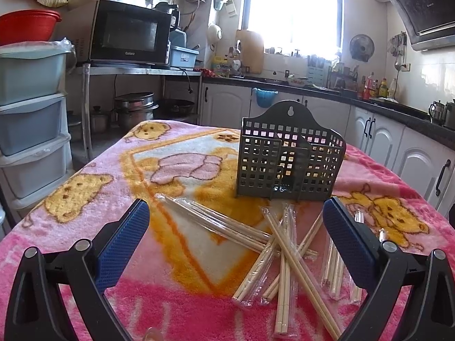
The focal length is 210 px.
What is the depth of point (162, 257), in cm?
20.4
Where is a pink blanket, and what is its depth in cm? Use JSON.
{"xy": [182, 276], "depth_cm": 18.3}
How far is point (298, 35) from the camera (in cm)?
201.9
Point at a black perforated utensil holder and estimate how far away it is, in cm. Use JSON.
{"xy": [277, 172], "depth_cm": 33.6}
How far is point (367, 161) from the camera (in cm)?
55.5
